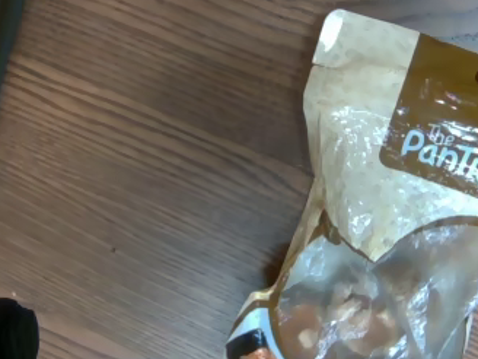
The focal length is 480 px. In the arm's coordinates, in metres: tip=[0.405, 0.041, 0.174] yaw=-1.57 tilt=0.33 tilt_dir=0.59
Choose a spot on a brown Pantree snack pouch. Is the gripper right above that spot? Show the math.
Brown Pantree snack pouch: pixel (469, 151)
Going straight down, the gripper lands at: (312, 172)
Gap right in the picture ≈ 0.072 m
Gap up in the picture ≈ 0.018 m
Picture right, in the arm's axes = (cos(yaw), sin(yaw)) = (cos(-1.57), sin(-1.57)) = (0.001, -1.000)
Picture up, in the arm's axes = (-sin(yaw), cos(yaw)) = (1.000, 0.001)
Move = gap right × picture right + gap up × picture up = 0.072 × (0.001, -1.000) + 0.018 × (1.000, 0.001) = (0.018, -0.072) m
New position = tip + move = (0.405, 0.041) + (0.018, -0.072) = (0.423, -0.031) m
Distance to move = √(0.018² + (-0.072)²) = 0.074 m
Lined up (within 0.02 m)? 0.074 ≥ 0.02, so no
